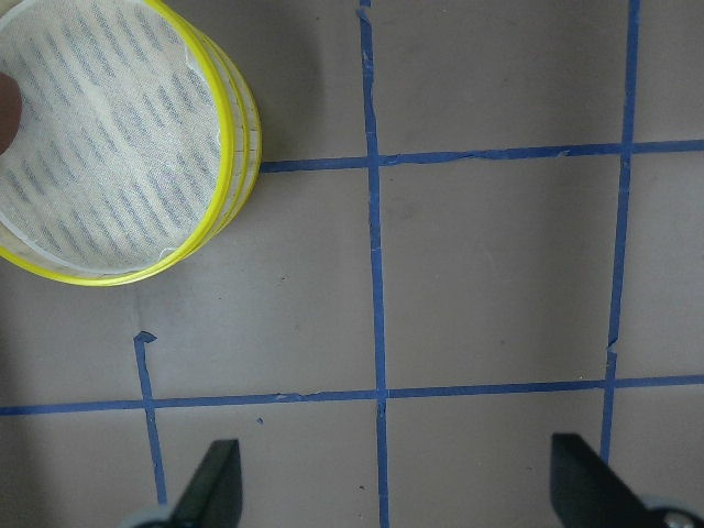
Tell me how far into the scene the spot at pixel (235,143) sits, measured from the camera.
roughly 36.8 centimeters
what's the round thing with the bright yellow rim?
It's a round, basket-like container with a pale woven-looking base.
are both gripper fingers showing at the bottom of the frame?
Yes, two dark fingers are visible along the bottom edge.
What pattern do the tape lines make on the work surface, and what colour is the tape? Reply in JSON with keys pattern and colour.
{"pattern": "grid", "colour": "blue"}
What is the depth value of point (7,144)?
roughly 38.1 centimeters
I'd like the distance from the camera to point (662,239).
roughly 49.3 centimeters
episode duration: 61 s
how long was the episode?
61 s
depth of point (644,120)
roughly 46.8 centimeters
